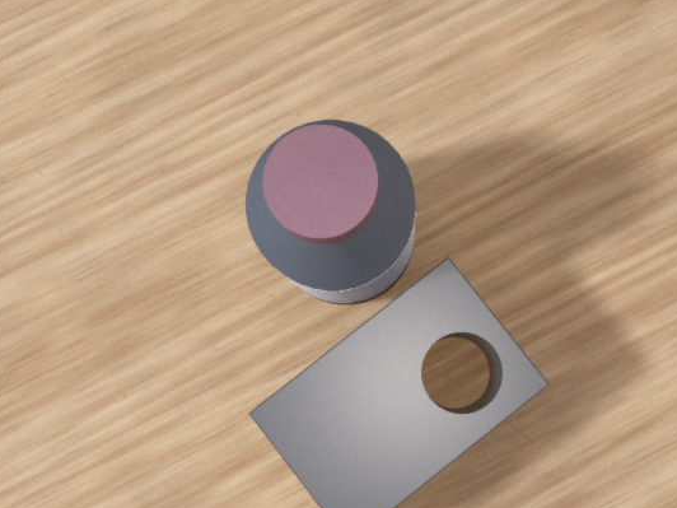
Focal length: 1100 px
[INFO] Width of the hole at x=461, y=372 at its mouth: 26 millimeters
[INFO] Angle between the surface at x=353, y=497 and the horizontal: 0 degrees
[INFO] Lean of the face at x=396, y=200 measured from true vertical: 26 degrees
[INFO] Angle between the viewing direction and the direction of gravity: 7 degrees
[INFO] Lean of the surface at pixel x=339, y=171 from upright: 90 degrees
